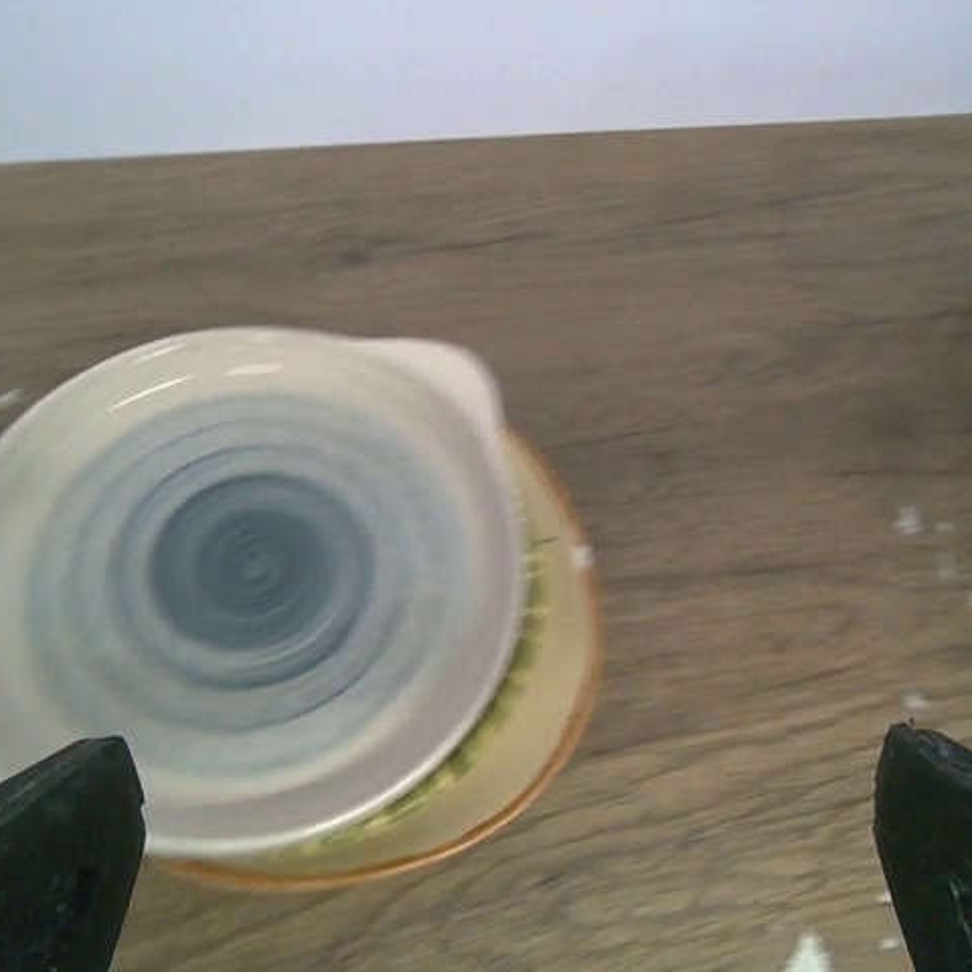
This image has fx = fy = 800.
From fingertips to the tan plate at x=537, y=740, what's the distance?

About 18.2 centimetres straight-line.

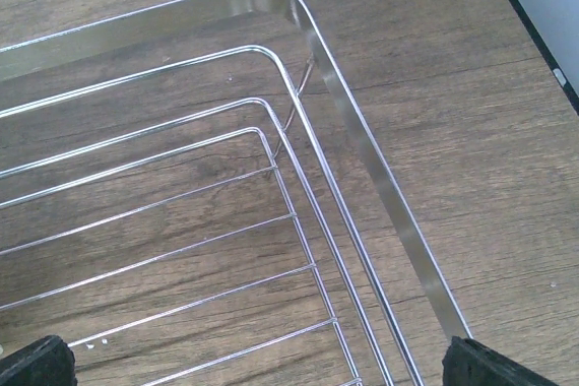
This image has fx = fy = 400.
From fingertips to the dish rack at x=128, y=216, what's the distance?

About 17.5 centimetres straight-line.

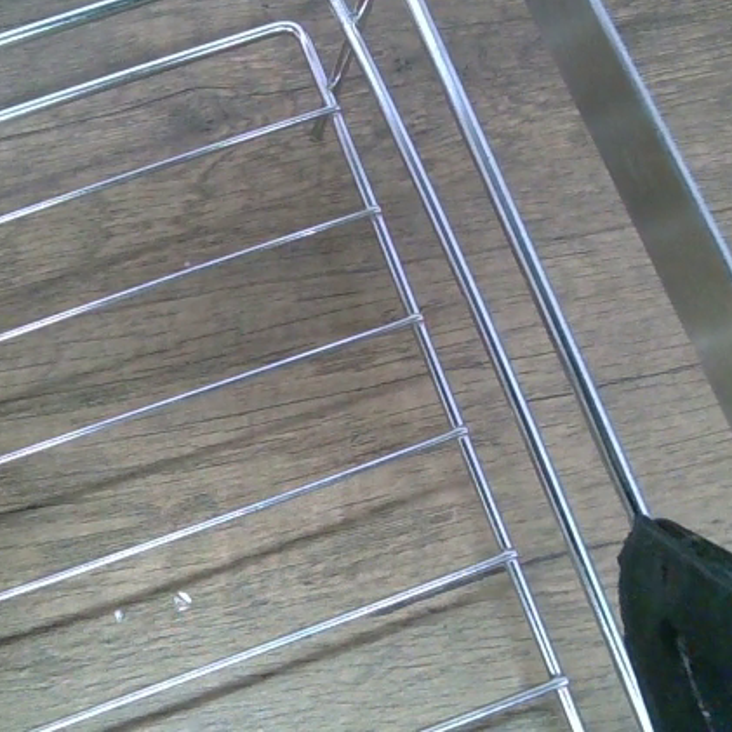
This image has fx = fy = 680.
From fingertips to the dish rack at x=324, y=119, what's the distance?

About 14.7 centimetres straight-line.

